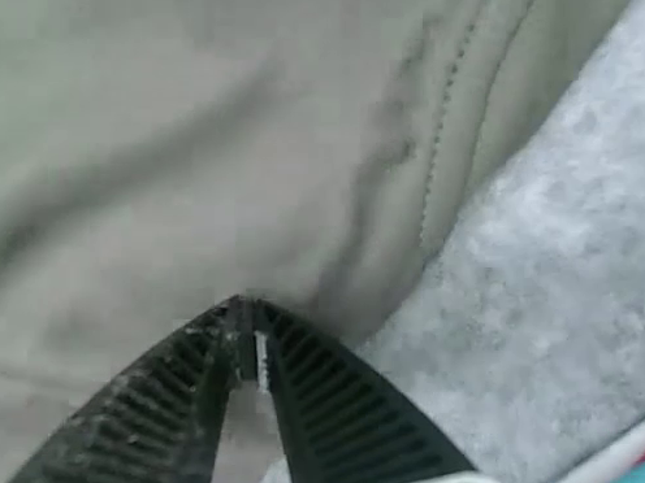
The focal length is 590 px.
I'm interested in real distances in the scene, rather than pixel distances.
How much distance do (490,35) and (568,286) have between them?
63 millimetres

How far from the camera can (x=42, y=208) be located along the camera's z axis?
12.3cm

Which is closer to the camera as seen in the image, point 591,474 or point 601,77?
point 601,77

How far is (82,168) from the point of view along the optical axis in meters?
0.119

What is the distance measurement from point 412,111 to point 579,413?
94 millimetres

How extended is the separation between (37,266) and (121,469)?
0.209 feet

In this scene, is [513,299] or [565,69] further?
[513,299]

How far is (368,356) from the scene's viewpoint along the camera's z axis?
0.148 metres

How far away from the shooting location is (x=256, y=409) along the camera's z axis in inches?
5.58

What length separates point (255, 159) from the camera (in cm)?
12.2

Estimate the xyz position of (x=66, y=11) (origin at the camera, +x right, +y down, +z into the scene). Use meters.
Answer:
(-0.049, -0.044, 0.110)

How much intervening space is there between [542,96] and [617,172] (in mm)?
27

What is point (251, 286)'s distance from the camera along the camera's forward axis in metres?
0.130

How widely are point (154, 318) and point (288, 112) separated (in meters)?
0.056

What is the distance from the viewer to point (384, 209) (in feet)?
0.409

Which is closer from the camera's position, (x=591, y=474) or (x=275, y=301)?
(x=275, y=301)

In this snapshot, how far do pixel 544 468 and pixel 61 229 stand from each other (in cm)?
13.9

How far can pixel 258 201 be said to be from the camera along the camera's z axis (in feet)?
0.405

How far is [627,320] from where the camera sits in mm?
147

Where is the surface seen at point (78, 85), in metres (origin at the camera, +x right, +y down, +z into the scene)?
(-0.048, -0.031, 0.115)

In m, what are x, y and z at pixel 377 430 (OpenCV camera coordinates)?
(0.009, 0.030, 0.093)
